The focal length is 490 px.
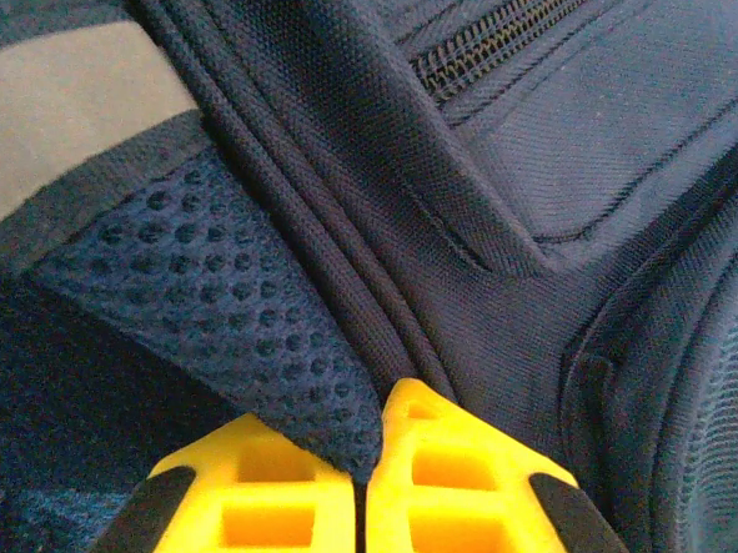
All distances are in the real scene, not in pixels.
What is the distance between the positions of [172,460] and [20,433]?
0.118 ft

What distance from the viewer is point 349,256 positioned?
93mm

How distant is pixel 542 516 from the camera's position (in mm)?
55

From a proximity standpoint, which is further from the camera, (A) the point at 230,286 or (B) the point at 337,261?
(B) the point at 337,261

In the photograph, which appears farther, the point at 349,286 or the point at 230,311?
the point at 349,286

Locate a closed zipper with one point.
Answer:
(508,25)

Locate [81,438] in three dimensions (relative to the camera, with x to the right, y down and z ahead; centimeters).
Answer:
(-5.1, 2.9, 8.5)

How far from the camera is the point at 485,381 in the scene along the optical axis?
114 mm

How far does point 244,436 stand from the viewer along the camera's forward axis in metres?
0.07

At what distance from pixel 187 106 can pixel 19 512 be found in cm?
8.3

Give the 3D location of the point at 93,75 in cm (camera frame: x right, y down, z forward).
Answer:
(-3.3, -2.4, 5.6)

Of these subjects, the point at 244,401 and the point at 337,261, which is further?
the point at 337,261

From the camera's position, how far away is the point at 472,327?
4.35 inches

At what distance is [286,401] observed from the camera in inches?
2.53

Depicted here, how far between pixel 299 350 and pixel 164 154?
30mm

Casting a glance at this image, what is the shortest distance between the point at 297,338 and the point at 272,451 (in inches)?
0.73

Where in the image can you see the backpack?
(521, 156)

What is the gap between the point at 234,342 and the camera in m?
0.06

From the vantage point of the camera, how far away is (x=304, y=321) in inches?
2.65
